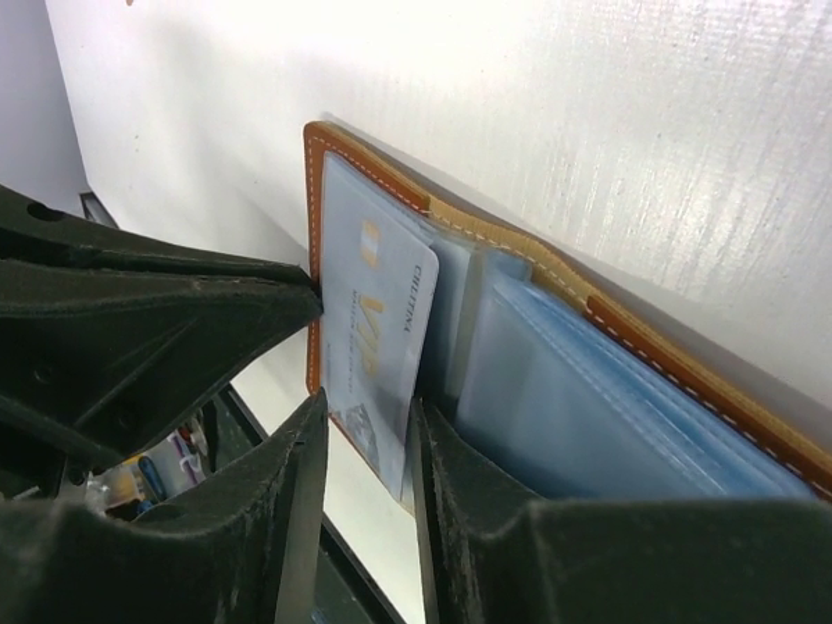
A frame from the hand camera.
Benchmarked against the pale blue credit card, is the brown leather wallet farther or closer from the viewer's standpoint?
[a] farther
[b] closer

[b] closer

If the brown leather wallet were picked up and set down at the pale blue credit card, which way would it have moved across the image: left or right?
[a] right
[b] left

[b] left

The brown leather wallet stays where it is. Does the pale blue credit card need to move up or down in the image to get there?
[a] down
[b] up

[a] down

